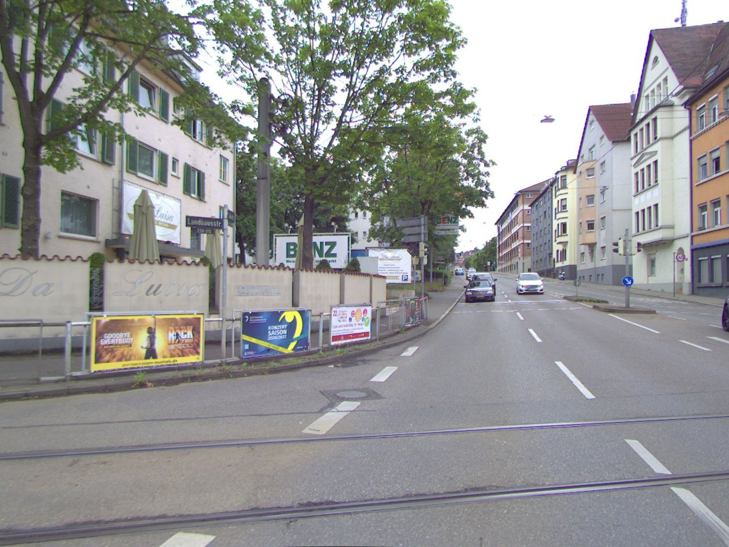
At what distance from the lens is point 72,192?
15564 mm

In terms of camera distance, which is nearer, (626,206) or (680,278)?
(680,278)

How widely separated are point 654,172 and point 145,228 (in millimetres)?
37974

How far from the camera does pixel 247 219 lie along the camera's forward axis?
2942 centimetres

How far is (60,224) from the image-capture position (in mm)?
15563

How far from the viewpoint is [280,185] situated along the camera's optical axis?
3851 centimetres

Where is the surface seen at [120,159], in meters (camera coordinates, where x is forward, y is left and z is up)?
(17.93, 10.03, 4.50)

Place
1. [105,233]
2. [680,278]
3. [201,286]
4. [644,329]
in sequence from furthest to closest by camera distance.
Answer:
[680,278] → [105,233] → [644,329] → [201,286]

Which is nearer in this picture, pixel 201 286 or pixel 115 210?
pixel 201 286

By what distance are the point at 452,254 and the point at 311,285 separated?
4919 cm

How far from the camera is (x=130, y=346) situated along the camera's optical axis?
733cm

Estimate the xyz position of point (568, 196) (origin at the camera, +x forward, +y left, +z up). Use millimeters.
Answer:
(65390, -28749, 10505)

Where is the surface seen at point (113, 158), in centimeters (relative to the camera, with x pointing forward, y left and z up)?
(1757, 1012, 445)

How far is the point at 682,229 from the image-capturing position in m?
34.3

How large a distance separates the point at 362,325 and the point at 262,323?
3589 mm

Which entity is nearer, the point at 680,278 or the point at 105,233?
the point at 105,233

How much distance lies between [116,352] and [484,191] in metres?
26.1

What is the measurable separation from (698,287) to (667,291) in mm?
2084

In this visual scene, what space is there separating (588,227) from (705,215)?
22203 millimetres

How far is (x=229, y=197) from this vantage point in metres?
27.5

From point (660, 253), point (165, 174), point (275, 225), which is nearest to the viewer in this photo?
point (165, 174)

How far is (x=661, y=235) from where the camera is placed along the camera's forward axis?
36130 millimetres

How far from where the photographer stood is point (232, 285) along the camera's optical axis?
11483 mm
